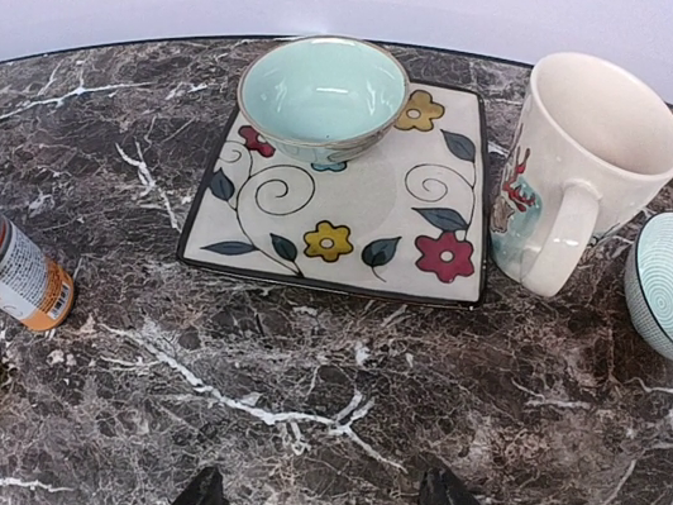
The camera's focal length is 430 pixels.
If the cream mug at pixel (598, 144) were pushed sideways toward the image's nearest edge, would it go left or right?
right
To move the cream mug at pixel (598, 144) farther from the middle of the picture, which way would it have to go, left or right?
right
